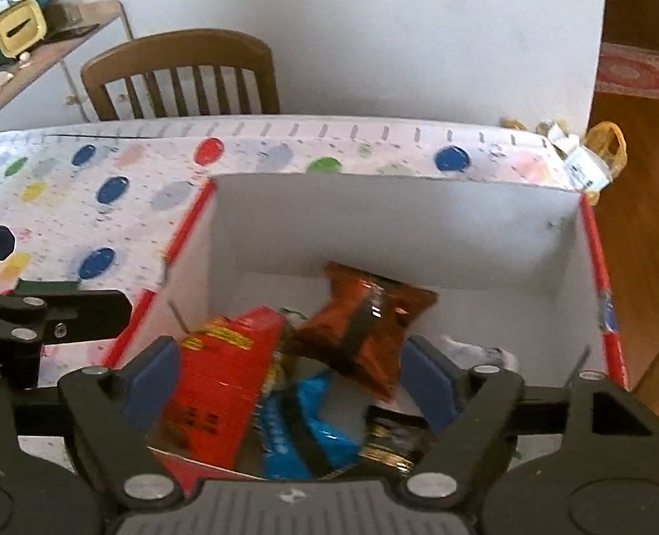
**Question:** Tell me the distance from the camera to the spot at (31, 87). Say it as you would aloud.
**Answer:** eighty-five centimetres

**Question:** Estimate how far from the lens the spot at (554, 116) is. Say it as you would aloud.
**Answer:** one hundred fourteen centimetres

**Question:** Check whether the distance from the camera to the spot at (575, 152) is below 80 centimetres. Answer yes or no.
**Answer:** no

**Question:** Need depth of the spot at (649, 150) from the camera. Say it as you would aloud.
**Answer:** one hundred sixty-three centimetres

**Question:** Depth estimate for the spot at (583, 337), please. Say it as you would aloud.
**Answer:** twenty-six centimetres

